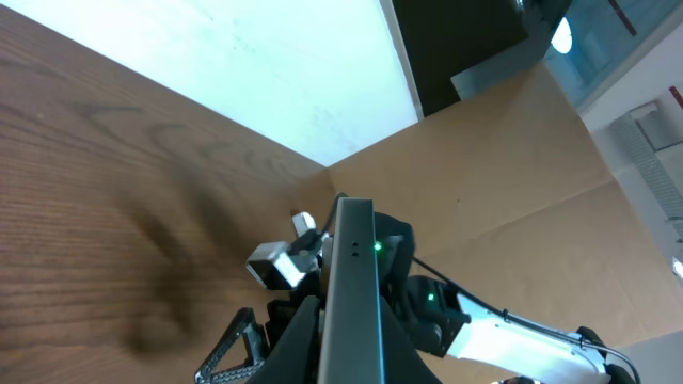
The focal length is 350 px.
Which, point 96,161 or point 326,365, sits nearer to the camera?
point 326,365

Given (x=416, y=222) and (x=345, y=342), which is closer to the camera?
(x=345, y=342)

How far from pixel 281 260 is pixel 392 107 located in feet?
2.494

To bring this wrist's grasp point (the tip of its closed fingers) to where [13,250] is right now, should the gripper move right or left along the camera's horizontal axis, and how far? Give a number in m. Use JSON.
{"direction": "left", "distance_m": 0.257}

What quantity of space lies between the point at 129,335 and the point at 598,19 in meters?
3.587

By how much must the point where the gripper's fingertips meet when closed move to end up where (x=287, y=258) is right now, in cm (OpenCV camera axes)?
(-4.9, 2.5, 21.1)

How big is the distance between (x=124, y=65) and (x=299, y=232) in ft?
1.455

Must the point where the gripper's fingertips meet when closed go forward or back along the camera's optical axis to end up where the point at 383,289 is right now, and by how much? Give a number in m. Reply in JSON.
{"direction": "forward", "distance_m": 0.269}

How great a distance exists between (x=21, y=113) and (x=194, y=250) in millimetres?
225

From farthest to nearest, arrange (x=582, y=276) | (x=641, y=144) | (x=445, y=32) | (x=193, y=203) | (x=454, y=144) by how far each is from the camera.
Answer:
(x=641, y=144), (x=454, y=144), (x=582, y=276), (x=445, y=32), (x=193, y=203)

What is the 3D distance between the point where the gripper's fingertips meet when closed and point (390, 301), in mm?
294

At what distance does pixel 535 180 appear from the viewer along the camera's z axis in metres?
1.003

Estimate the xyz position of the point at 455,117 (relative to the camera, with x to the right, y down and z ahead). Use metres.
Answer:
(0.357, -0.240, 1.113)

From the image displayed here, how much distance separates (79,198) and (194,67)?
0.283 m

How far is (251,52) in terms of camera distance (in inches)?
21.78

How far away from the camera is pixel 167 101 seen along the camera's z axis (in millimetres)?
532

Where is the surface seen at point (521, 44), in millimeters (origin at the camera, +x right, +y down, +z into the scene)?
(524, -439, 1017)

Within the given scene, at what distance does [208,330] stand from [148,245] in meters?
0.123

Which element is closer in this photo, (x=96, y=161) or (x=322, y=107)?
(x=96, y=161)

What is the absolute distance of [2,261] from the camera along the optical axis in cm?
25.9

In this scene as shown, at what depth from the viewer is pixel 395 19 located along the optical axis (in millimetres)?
630

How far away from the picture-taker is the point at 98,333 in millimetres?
299

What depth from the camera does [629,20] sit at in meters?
2.433

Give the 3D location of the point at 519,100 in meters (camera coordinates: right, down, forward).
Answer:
(0.532, -0.279, 1.048)

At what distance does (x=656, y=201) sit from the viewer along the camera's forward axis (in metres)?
2.785

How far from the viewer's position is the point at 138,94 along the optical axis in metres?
0.479

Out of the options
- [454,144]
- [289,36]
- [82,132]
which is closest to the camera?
[82,132]
